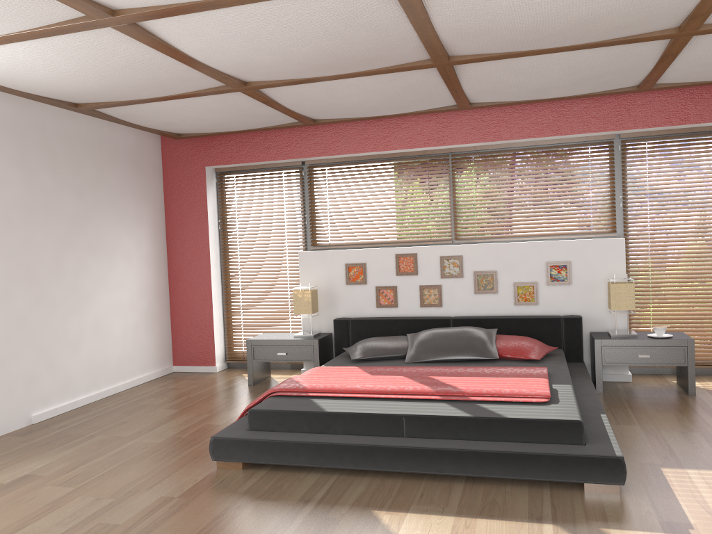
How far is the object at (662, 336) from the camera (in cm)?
479.3
